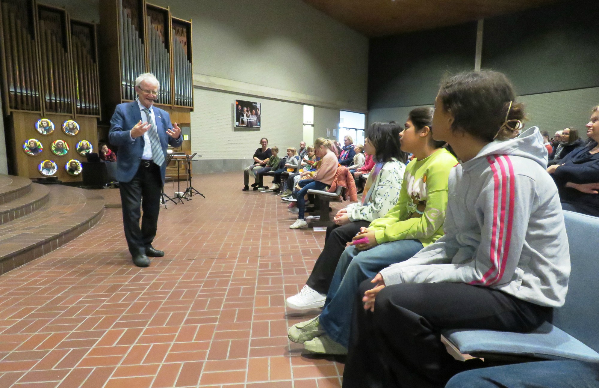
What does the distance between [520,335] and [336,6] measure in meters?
17.6

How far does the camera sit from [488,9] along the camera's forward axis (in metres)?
15.6

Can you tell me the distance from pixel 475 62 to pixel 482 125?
1848 centimetres

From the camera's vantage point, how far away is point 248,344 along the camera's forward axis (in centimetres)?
210

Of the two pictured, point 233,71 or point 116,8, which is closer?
point 116,8

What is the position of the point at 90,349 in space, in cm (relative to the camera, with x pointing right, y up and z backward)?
(-119, -88, -206)

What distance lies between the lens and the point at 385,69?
2027cm

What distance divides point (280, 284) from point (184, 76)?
10.1m

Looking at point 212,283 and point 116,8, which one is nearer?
point 212,283

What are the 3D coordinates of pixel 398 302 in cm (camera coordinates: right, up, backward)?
(34, -38, -126)

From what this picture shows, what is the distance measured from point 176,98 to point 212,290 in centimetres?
953

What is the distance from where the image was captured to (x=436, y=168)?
70.7 inches

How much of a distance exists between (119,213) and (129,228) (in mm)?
2803

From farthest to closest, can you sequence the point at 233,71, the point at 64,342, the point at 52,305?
the point at 233,71, the point at 52,305, the point at 64,342

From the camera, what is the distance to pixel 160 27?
1069 cm

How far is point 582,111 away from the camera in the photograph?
45.2ft

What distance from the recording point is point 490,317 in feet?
3.95

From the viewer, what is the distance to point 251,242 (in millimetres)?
4336

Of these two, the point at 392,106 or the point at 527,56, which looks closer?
the point at 527,56

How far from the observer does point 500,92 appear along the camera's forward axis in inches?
49.3

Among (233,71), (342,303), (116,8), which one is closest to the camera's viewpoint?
(342,303)

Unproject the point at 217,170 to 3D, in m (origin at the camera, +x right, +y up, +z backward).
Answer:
(-3.09, 0.87, -13.60)

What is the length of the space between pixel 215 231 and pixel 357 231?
2.94m
